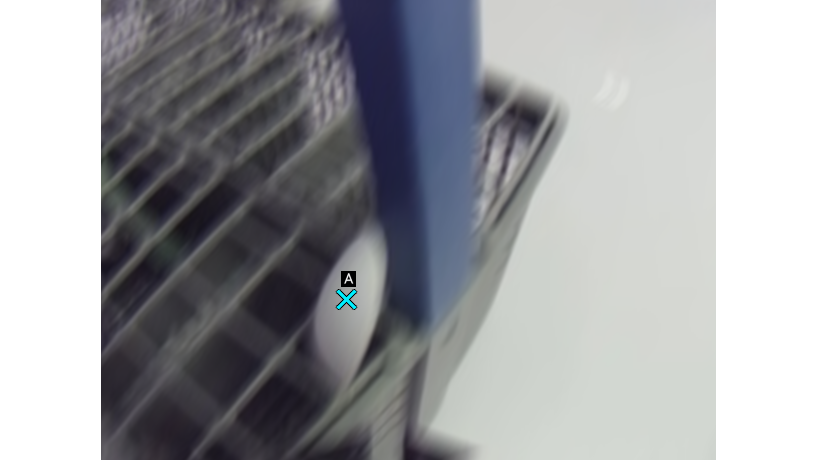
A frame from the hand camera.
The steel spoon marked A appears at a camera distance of 9.5 centimetres.
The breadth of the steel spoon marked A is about 1.2 centimetres.
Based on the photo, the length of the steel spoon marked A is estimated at 2.8 centimetres.
